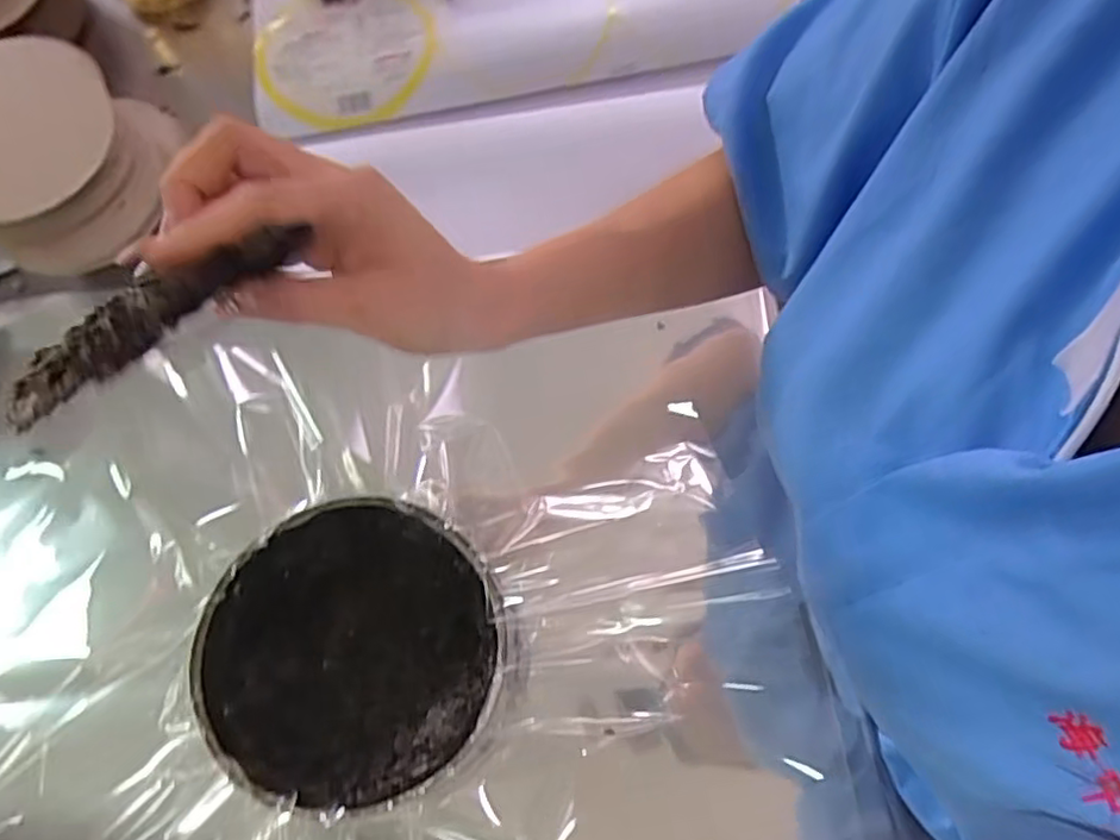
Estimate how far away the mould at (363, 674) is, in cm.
46.5
